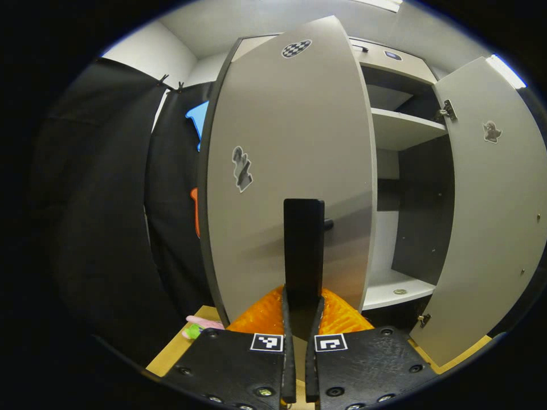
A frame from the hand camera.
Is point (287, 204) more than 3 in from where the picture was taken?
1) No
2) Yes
2
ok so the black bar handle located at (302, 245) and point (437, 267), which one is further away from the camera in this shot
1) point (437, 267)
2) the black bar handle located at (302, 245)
1
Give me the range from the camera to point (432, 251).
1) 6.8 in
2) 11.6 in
2
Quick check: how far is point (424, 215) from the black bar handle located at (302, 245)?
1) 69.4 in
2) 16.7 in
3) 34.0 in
2
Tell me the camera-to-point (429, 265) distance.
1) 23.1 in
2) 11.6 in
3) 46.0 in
2
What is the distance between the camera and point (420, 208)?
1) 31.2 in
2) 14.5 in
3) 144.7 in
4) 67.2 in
2
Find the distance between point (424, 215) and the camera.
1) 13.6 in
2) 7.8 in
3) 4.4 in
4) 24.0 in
1
